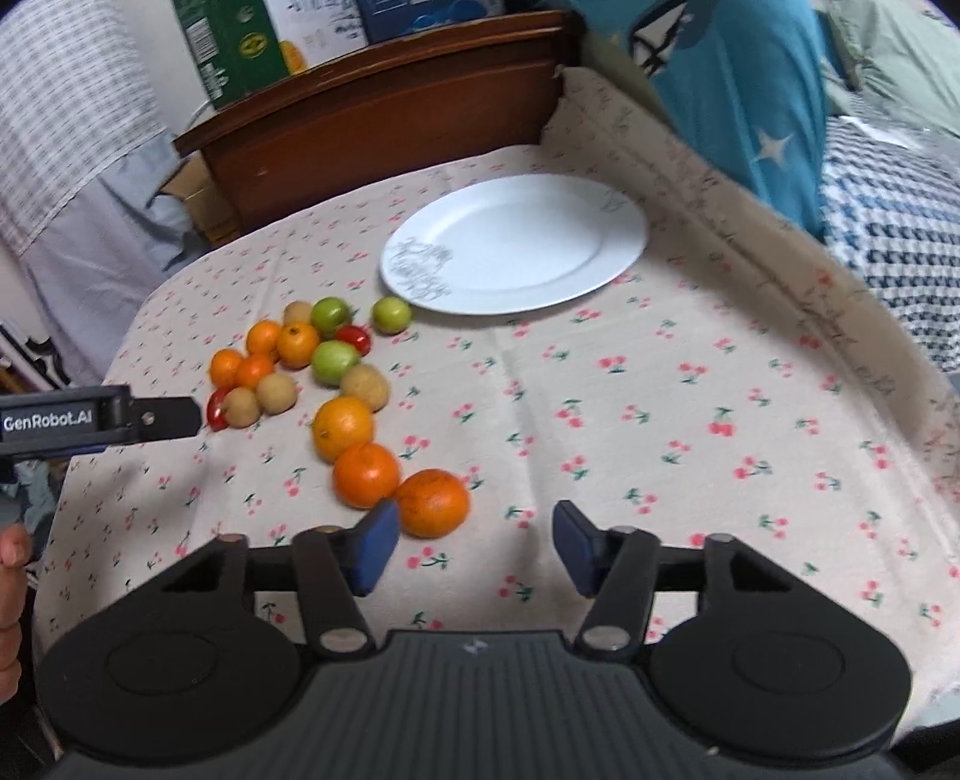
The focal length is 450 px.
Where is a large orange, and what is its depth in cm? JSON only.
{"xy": [431, 499], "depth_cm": 18.3}
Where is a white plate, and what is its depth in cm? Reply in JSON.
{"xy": [508, 245], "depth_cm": 33.2}
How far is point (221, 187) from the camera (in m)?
0.460
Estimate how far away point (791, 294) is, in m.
0.206
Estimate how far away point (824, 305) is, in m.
0.186
